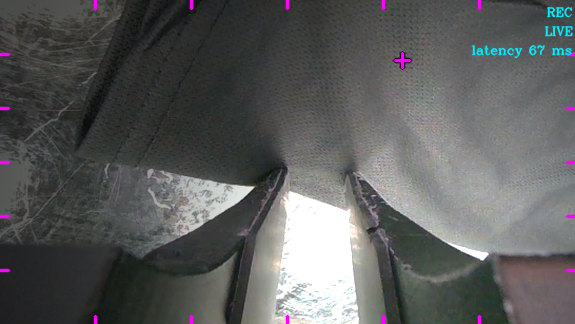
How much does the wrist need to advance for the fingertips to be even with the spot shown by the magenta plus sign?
1.8cm.
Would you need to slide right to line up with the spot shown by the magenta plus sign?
Yes.
